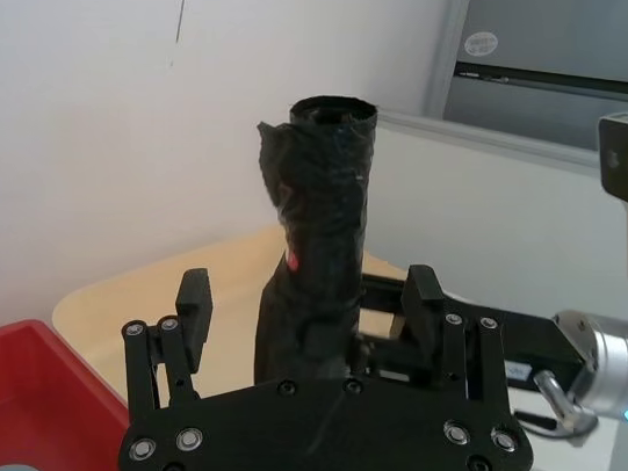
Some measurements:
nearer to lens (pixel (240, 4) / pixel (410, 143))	pixel (240, 4)
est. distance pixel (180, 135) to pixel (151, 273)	16.5 centimeters
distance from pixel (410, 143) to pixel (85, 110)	51.3 centimeters
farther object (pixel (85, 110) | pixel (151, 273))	pixel (151, 273)
